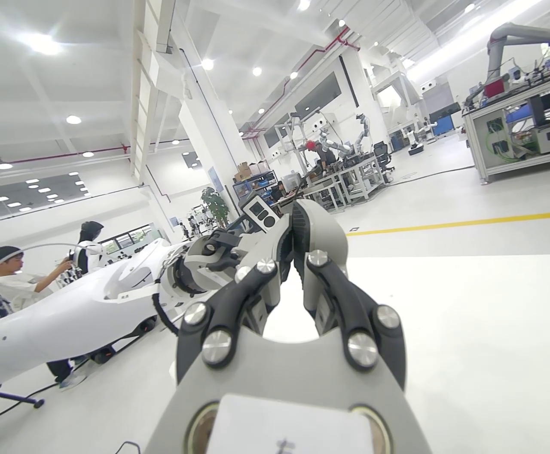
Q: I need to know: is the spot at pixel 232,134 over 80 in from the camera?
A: yep
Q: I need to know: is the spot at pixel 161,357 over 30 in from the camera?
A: yep
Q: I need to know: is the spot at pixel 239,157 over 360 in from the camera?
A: nope
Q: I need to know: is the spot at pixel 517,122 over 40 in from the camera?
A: yep
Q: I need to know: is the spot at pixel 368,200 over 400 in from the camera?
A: nope
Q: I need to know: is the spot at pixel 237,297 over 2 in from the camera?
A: yep
